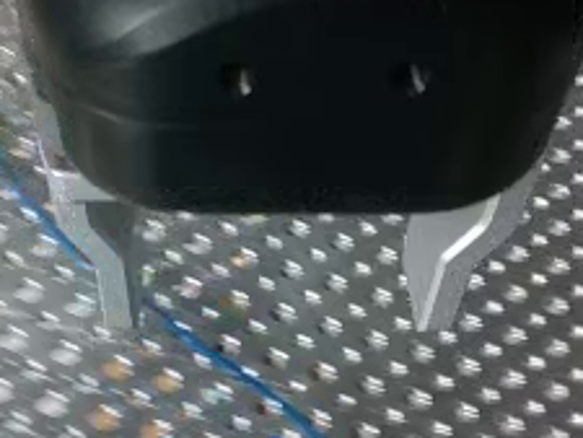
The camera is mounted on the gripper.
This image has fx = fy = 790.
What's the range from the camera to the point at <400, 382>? Relative to the camera, the point at <400, 382> sits at a depth of 33 centimeters.
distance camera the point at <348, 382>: From the lens, the point at <348, 382> is about 32 centimeters away.
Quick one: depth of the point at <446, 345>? The camera sees the point at <446, 345> at a depth of 34 centimeters.
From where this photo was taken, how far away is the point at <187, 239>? From the lens, the point at <187, 239> is about 33 centimeters away.
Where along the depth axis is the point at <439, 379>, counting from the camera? The depth of the point at <439, 379> is 33 centimeters.
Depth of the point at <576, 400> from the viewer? From the viewpoint of this photo, the point at <576, 400> is 34 centimeters away.
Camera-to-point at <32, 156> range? The z-distance from the camera to the point at <32, 156> is 32 centimeters.
